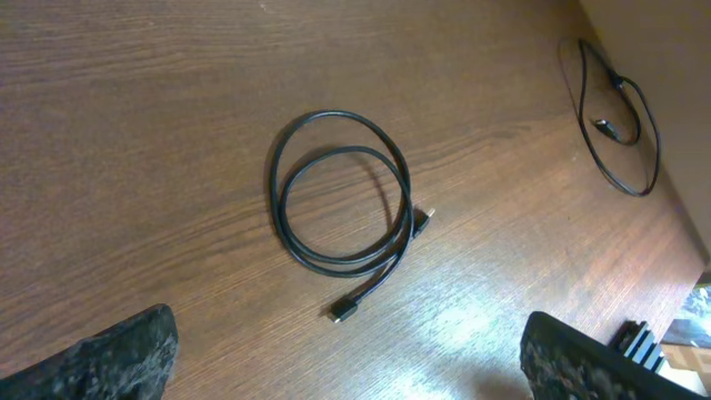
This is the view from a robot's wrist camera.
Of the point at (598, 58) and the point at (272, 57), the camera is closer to the point at (272, 57).
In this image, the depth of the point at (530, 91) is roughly 22.2 in.
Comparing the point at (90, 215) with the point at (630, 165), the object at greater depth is the point at (630, 165).
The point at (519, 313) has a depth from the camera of 16.8 in.
